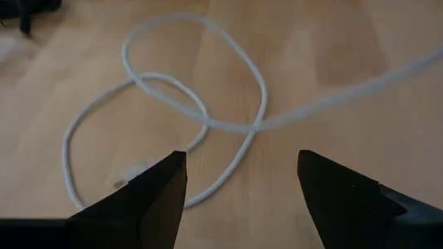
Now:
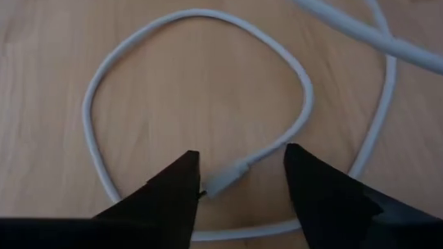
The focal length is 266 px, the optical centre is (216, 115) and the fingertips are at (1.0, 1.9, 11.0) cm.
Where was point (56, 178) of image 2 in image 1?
[43, 182]
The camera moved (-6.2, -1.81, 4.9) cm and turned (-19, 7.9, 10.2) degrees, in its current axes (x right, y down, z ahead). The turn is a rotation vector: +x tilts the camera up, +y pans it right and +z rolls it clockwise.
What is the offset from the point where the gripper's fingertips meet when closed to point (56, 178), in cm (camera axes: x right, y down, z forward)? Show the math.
Same point in image 1: (43, 182)
Lens distortion: small
Without the rotation = (43, 182) rotated by (19, -7.9, -10.2) degrees = (4, 129)
Parallax in x = 4 - 56 = -52 px
Pixels from centre = 4 - 216 = -212 px
Depth = (focal length * move right - pixels from centre * move ahead) / parallax = (266 * (-6.2) - (-212) * 4.9) / (-52) = (-1649.2 - (-1038.8)) / (-52) = -610.4 / (-52) = 11.7 cm
Right of the camera = (x - centre x) * depth / focal length = (56 - 216) * 11.7 / 266 = -7.0 cm
Down from the camera = (y - centre y) * depth / focal length = (178 - 115) * 11.7 / 266 = 2.8 cm
From the fingertips = (right, down, depth) - fingertips = (-7.0, 2.8, 11.7) - (1.0, 1.9, 11.0) = (-8.0, 0.9, 0.7) cm
Would the fingertips close on that exact spot? no
